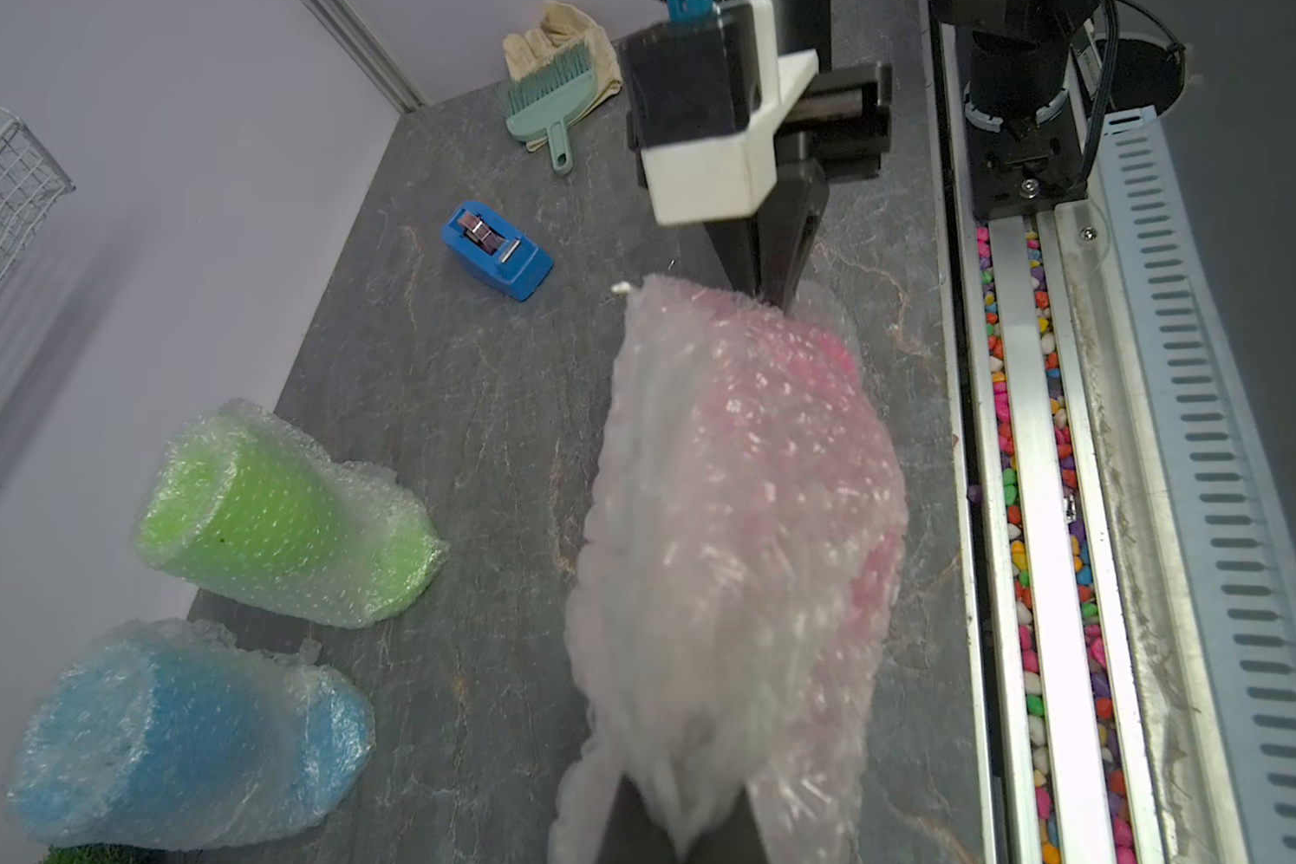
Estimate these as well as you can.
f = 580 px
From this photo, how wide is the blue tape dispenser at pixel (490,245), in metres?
Approximately 0.059 metres.
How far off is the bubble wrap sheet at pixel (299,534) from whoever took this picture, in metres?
Approximately 0.387 metres.
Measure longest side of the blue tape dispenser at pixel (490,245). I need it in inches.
Approximately 4.4 inches.
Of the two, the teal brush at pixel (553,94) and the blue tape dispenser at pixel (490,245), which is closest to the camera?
The blue tape dispenser.
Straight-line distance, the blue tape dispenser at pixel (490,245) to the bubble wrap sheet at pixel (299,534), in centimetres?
Approximately 30.1 centimetres.
